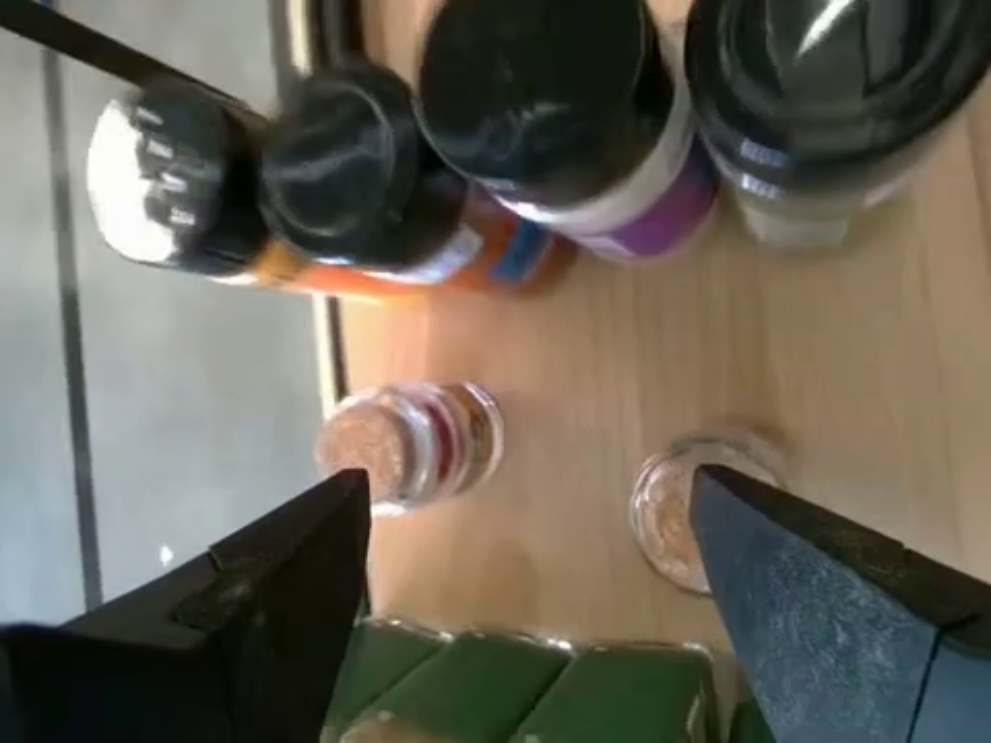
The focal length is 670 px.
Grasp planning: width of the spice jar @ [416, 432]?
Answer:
4 cm.
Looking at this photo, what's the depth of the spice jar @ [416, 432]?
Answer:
19 cm.
